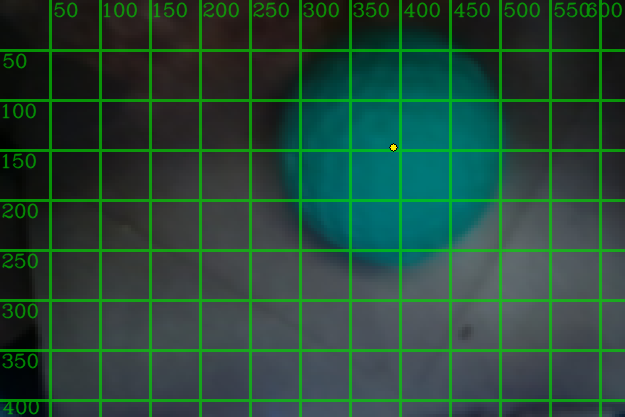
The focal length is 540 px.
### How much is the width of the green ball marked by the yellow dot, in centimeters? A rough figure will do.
4 cm

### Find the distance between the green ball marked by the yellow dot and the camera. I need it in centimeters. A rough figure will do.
9 cm

